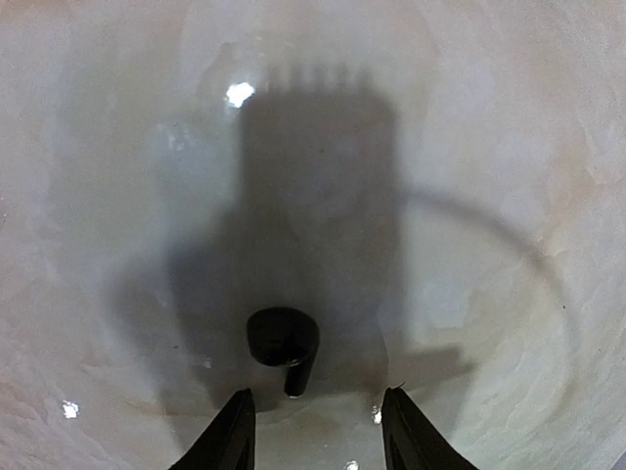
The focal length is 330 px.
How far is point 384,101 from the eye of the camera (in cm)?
7.3

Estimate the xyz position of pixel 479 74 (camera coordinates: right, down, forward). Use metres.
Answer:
(0.043, -0.041, 0.072)

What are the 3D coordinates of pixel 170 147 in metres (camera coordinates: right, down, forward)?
(-0.033, -0.020, 0.071)

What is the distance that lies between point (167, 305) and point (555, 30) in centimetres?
13.9

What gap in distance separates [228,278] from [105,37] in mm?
69

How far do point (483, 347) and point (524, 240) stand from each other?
1.51 inches

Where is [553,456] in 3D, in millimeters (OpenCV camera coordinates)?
(153, 143, 142)

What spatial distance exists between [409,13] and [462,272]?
7.1 cm

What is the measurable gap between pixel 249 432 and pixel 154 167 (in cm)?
7.8

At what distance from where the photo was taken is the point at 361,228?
81 mm

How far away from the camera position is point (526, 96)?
0.075 metres

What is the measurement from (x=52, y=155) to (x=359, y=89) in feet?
0.261

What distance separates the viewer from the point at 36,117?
0.063 metres

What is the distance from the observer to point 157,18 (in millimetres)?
61

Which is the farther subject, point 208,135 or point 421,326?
point 421,326

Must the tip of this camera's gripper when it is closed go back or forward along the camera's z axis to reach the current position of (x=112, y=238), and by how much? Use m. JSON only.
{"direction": "back", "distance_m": 0.018}

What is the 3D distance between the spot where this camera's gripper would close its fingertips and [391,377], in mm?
25

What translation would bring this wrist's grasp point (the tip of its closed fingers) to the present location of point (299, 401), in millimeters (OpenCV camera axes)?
(-6, 0, 3)

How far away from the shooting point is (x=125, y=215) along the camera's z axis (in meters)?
0.074

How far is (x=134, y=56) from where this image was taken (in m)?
0.063

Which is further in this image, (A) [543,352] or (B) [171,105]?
(A) [543,352]

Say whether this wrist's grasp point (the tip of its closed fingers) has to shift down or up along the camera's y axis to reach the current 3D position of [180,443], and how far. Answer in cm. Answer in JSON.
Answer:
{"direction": "down", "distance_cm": 2.3}

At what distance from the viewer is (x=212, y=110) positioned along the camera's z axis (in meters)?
0.069

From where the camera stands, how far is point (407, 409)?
0.076 metres

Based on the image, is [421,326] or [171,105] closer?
[171,105]
